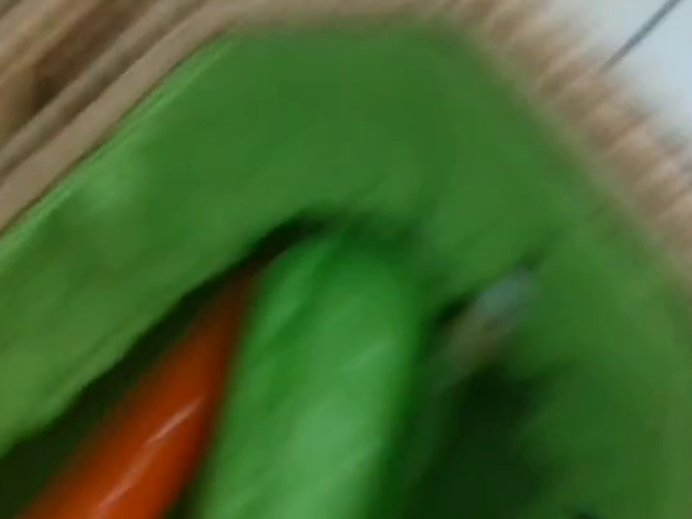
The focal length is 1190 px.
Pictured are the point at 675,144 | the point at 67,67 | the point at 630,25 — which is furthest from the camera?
the point at 630,25

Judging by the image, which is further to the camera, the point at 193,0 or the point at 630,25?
the point at 630,25

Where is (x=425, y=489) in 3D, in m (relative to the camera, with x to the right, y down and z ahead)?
(0.019, 0.055, 0.284)

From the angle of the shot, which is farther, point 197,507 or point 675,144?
point 197,507

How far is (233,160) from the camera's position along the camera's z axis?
0.827ft

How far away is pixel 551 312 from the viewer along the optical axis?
253 mm

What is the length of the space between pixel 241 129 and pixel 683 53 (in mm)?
160

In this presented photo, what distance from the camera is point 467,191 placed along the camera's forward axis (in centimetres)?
25.1

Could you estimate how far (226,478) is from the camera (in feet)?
0.93

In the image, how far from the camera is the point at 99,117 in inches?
8.82

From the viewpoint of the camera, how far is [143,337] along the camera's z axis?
0.31 metres

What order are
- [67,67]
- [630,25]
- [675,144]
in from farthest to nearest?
[630,25]
[67,67]
[675,144]

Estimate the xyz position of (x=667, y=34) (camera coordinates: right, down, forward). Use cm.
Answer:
(9.1, -6.4, 35.0)

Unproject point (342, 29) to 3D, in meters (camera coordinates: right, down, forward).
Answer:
(-0.001, -0.042, 0.221)

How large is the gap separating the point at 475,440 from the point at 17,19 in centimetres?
13.9

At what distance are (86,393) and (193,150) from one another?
0.334ft

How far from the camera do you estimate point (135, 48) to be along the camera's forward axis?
0.23 metres

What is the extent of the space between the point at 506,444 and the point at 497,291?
0.04 metres

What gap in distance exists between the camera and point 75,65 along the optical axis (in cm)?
25.7

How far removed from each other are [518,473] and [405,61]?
0.10 metres

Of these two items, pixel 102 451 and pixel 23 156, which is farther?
pixel 102 451

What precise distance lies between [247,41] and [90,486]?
131 millimetres

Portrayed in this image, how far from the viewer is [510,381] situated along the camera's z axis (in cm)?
27.5
